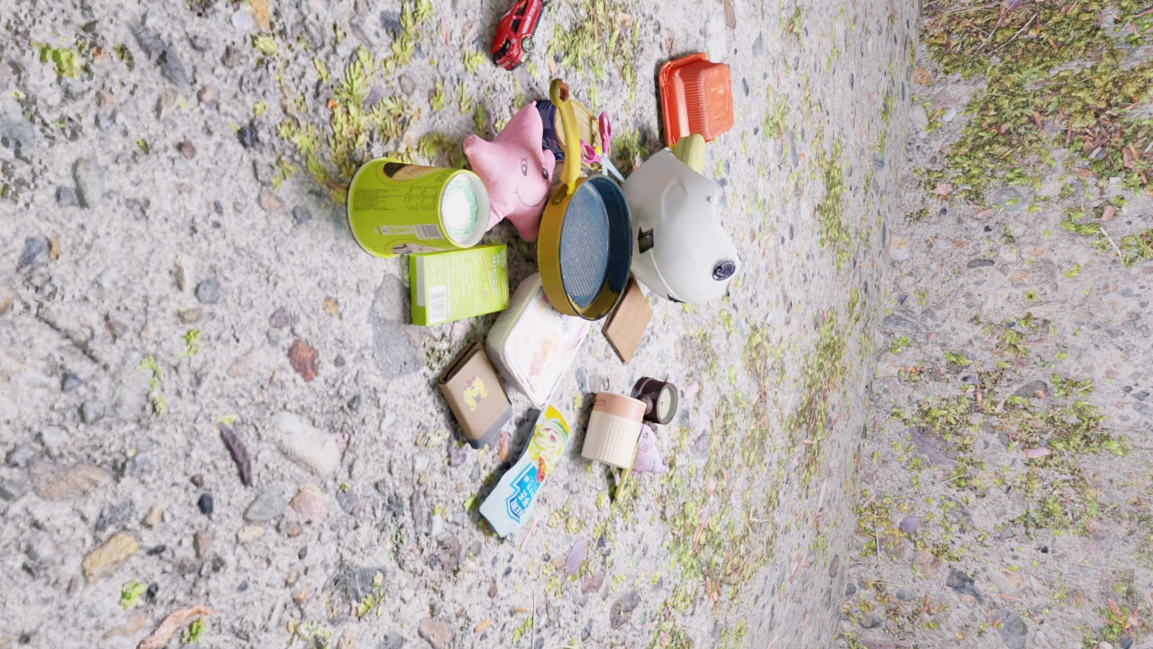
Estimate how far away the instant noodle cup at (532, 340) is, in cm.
112.8
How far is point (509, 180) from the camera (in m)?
0.999
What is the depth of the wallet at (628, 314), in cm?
138.5
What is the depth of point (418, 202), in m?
0.832
